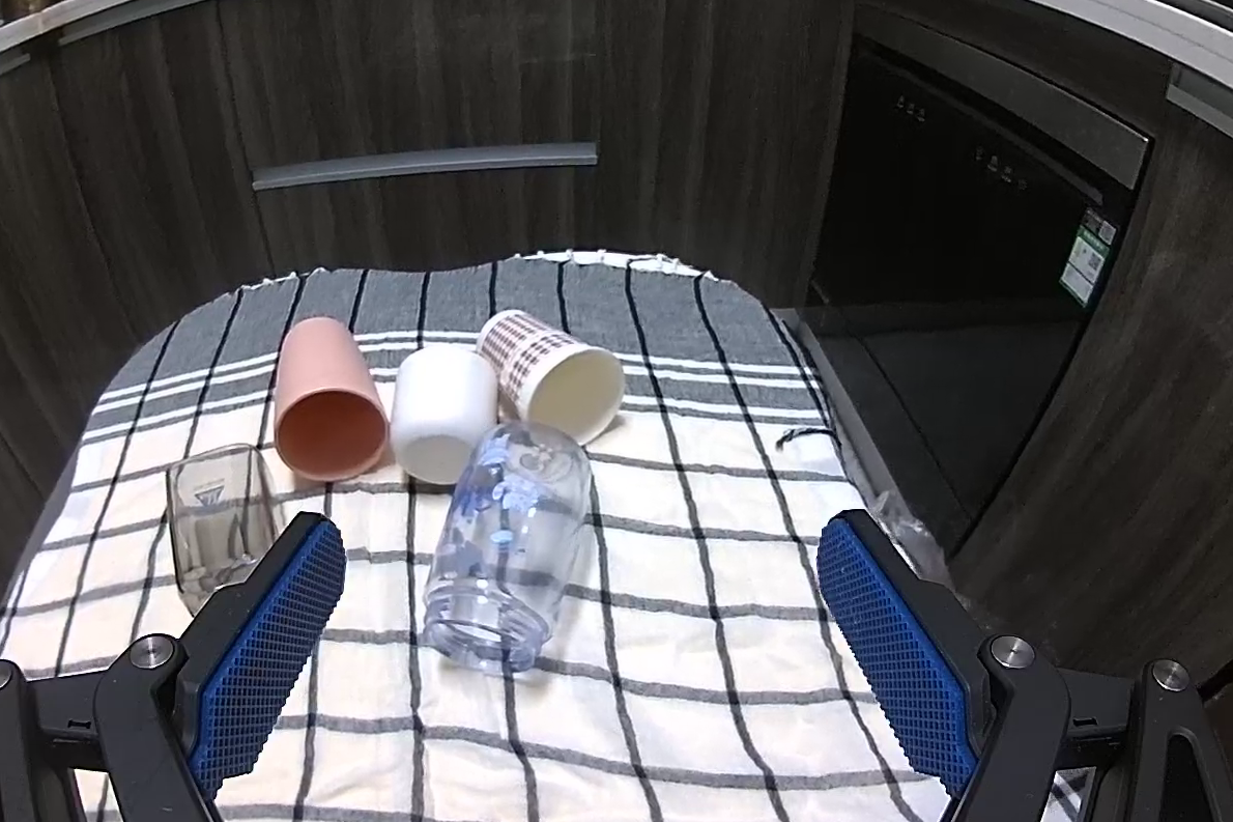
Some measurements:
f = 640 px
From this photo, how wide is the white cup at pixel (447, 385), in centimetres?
6.3

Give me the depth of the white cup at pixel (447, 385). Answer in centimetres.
37.6

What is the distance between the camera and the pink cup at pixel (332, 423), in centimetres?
39.4

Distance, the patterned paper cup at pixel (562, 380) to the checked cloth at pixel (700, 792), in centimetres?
24.5

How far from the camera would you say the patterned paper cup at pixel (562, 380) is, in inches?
15.2

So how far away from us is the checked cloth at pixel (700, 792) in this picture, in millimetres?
235

